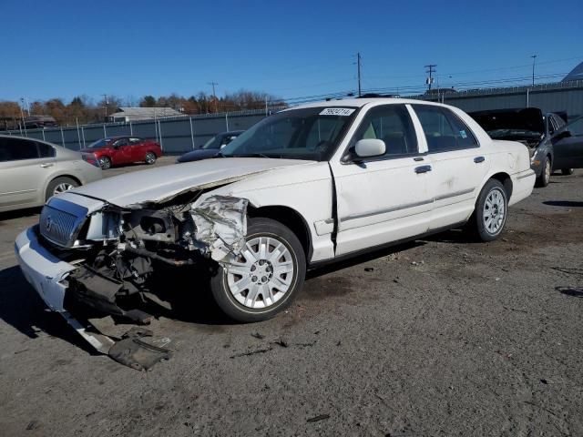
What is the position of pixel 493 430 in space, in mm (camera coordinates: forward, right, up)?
(2395, 984, -1033)

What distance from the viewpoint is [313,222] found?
3977 millimetres

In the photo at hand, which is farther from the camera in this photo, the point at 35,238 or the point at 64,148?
the point at 64,148

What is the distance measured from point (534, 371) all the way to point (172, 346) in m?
2.34

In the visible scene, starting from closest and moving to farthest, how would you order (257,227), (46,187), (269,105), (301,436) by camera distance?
1. (301,436)
2. (257,227)
3. (46,187)
4. (269,105)

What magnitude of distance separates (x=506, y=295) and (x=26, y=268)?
3842 millimetres

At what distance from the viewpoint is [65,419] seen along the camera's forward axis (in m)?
2.65

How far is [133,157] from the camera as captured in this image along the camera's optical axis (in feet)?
80.3

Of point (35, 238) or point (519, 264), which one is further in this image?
point (519, 264)

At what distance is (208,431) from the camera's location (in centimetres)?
249

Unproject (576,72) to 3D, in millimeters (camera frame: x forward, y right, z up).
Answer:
(47375, 27459, 14103)

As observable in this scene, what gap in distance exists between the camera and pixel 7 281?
5062 millimetres

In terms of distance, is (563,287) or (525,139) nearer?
(563,287)

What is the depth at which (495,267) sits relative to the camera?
497 centimetres

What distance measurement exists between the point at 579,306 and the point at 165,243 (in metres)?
3.20

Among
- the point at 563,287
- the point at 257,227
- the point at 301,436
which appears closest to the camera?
the point at 301,436

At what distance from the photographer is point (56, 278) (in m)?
3.28

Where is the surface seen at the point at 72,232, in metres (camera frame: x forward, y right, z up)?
(3.45, -1.54, -0.10)

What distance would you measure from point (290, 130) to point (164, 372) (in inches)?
104

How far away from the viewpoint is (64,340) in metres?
3.64

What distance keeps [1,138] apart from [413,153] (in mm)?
7397

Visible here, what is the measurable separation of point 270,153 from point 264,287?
1444 millimetres

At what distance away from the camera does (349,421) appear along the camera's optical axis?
251cm
